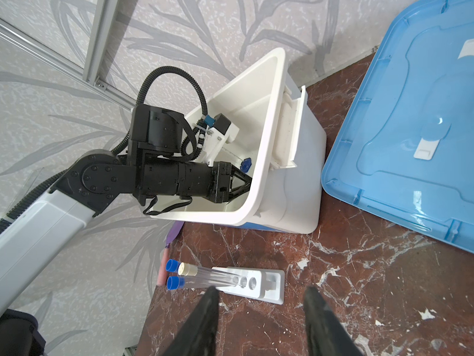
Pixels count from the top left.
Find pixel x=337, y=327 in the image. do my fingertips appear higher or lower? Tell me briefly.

The fingertips are higher in the image.

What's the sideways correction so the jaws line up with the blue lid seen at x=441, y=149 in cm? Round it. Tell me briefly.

Just about 23 cm right.

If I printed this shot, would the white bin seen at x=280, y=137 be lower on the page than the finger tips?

No.

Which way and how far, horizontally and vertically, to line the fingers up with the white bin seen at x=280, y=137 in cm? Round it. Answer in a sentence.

Slide 3 cm right and 2 cm up.

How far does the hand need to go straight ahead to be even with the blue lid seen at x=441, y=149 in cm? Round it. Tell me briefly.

Approximately 17 cm.

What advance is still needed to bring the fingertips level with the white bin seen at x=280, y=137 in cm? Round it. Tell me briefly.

Something like 17 cm.

